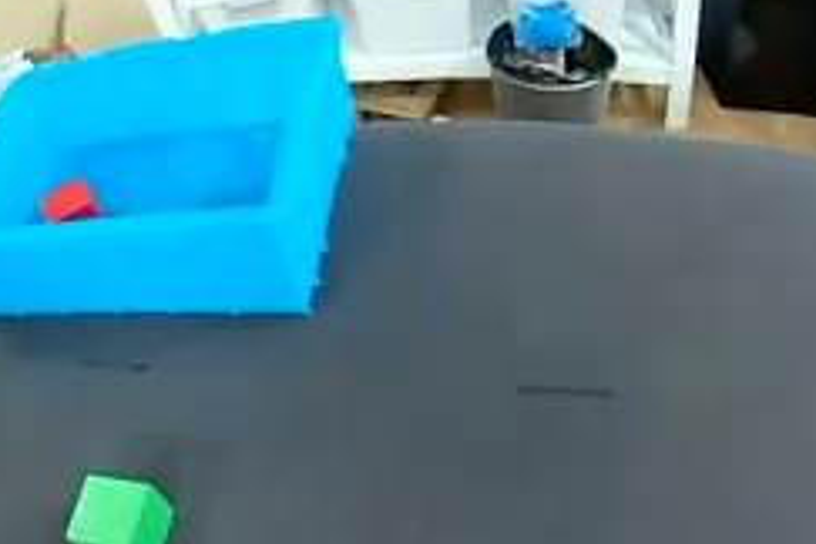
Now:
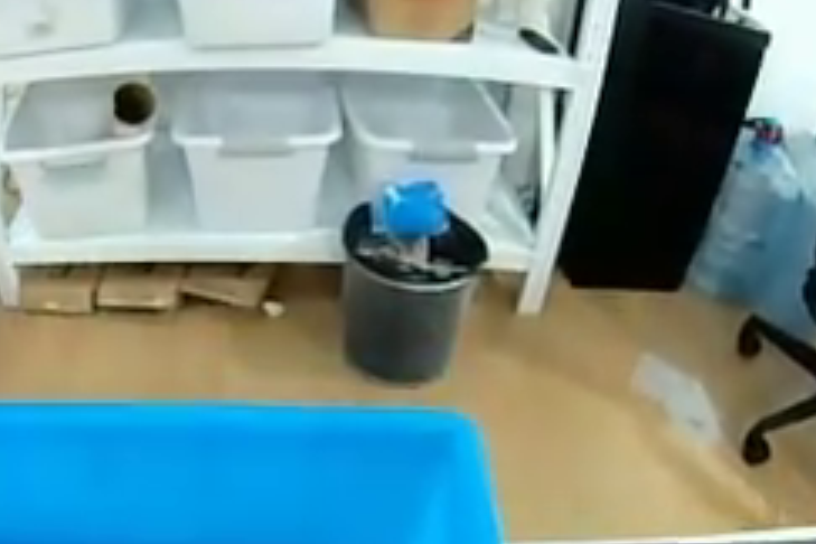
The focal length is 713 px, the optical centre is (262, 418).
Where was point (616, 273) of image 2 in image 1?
[761, 95]
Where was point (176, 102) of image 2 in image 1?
out of view
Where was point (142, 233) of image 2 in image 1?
hidden
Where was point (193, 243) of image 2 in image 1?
[365, 65]
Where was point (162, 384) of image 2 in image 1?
hidden
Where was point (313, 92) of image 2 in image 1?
out of view
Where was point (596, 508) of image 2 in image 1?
hidden
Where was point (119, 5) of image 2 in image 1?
out of view
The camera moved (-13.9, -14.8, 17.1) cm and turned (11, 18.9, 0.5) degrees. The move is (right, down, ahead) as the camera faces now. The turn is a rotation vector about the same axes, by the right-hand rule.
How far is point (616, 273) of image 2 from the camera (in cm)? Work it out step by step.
In image 1: (761, 95)
Lens distortion: too large to triangulate
Depth ≈ 144.4 cm
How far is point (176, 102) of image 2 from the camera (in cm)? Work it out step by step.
In image 1: out of view, so can't triangulate
Depth ≈ 122.6 cm
